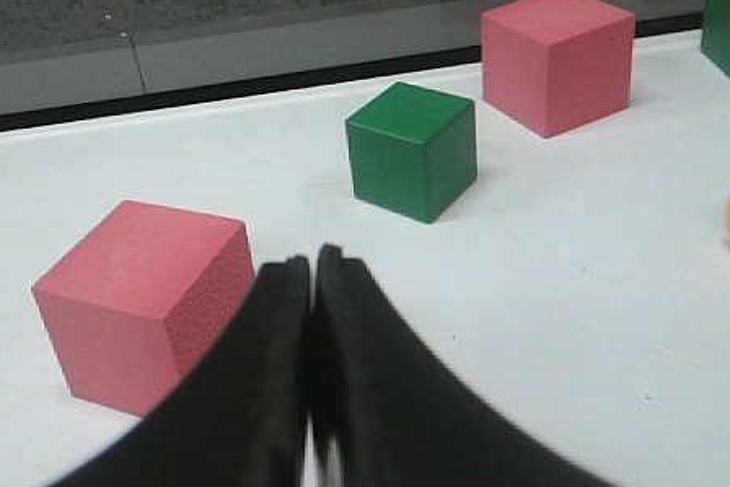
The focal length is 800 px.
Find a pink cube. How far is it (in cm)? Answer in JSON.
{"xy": [134, 305], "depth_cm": 29.2}
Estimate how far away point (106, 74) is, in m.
0.543
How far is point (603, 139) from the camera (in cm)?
44.8
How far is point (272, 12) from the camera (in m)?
0.519
